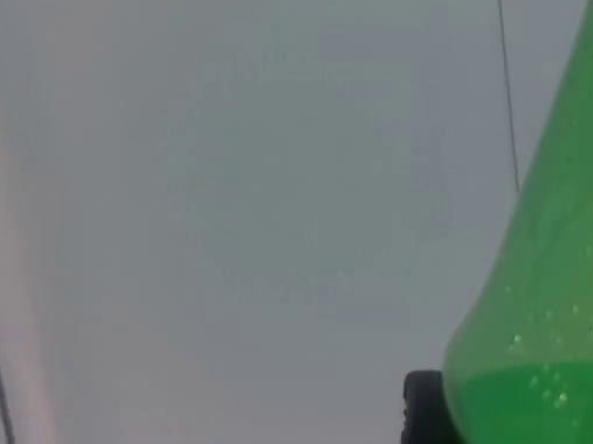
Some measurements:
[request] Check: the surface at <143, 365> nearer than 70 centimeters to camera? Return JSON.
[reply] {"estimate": true}
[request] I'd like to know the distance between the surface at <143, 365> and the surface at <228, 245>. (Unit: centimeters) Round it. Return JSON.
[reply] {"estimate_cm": 7}
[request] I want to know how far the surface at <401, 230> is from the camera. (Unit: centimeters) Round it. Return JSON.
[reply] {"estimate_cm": 36}
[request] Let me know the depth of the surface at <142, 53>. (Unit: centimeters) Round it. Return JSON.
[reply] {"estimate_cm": 33}
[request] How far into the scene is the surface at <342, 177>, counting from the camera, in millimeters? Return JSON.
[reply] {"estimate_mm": 353}
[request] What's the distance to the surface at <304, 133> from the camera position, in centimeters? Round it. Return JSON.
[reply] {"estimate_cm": 35}
